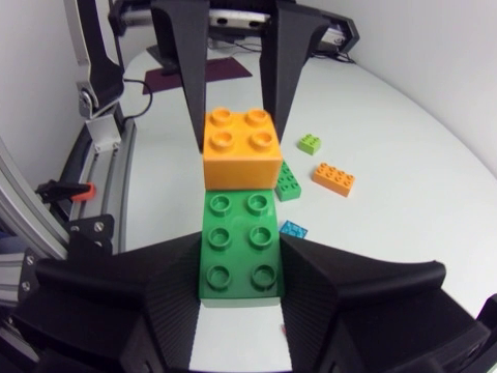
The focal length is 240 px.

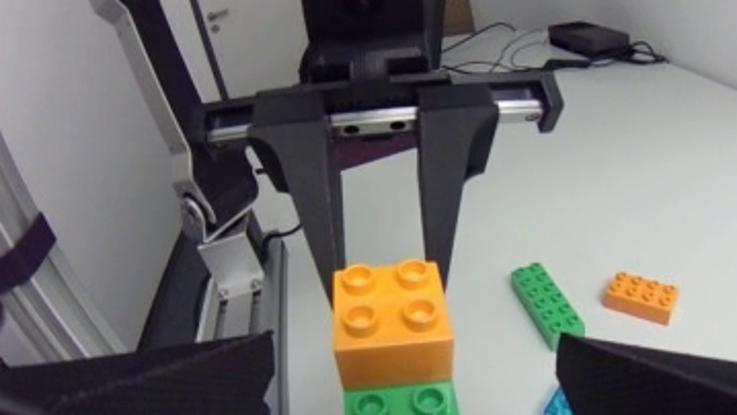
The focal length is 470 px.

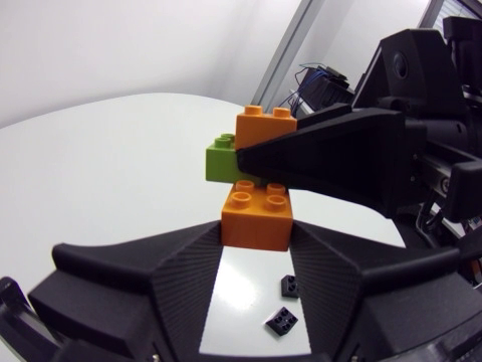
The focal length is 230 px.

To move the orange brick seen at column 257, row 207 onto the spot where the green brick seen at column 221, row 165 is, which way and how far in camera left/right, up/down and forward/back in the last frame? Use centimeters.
left by 1.9 cm; up by 1.8 cm; forward by 2.2 cm
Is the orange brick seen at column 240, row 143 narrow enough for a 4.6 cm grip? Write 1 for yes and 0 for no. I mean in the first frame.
1
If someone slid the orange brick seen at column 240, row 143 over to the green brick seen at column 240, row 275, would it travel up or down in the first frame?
down
